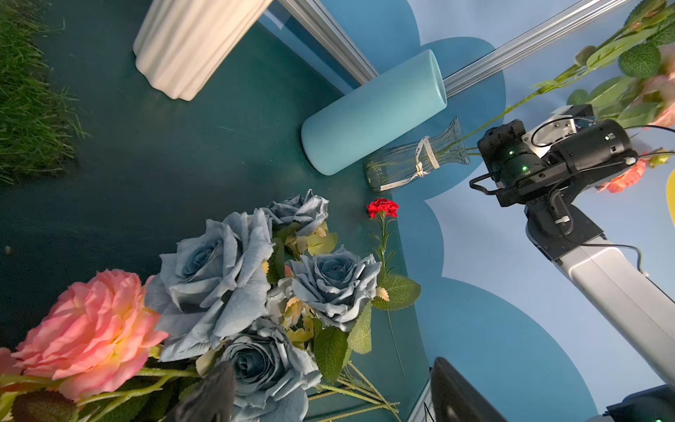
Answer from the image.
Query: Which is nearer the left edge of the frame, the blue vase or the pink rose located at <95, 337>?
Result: the pink rose
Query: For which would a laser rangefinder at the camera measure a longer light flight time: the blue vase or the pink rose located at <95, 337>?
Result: the blue vase
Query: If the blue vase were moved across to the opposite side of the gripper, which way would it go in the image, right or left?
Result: left
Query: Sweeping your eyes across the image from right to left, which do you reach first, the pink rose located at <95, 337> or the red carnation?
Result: the red carnation
